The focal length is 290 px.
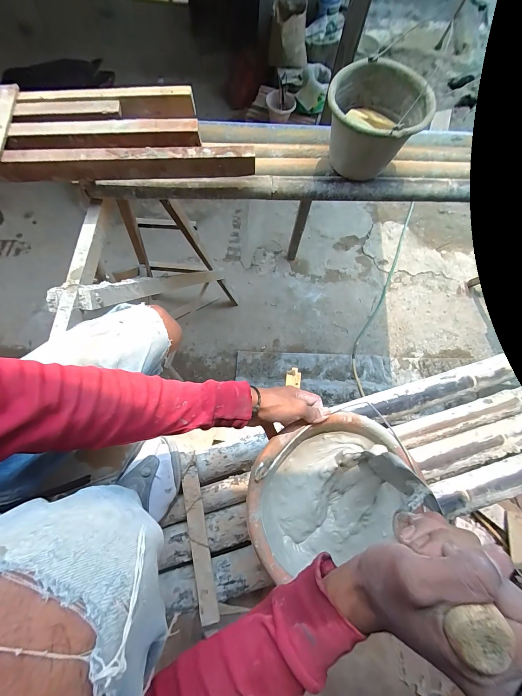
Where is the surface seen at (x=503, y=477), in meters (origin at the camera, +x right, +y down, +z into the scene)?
(0.482, 0.258, 0.571)

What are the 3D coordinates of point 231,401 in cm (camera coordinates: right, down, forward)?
(-3.7, 6.6, 35.9)

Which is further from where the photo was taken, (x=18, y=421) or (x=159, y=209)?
(x=159, y=209)

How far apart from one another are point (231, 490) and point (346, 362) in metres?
1.793

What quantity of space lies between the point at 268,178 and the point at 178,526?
85.5cm

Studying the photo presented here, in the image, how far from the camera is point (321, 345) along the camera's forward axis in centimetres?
221.0

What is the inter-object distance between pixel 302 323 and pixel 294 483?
1856 mm

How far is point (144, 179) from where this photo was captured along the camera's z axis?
0.736 meters

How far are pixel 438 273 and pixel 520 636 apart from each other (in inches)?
109.13

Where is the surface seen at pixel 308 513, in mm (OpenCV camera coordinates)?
(72, 253, 438)

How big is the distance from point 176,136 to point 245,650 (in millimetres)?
918

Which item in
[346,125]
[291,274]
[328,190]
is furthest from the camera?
[291,274]

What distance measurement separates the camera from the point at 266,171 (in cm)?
80.6

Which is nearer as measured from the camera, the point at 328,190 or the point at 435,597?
the point at 435,597

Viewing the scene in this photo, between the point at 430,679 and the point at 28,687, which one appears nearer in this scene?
the point at 28,687

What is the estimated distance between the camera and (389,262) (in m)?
2.439

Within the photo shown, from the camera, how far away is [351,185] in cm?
80.0

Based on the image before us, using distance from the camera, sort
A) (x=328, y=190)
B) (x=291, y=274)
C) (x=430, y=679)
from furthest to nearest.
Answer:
(x=291, y=274)
(x=430, y=679)
(x=328, y=190)

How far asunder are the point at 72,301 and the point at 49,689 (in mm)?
793

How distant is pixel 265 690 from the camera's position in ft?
0.680

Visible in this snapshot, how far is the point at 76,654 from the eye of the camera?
0.122 meters

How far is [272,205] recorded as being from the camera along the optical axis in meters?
2.510

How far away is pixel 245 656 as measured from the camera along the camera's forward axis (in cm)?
22.0
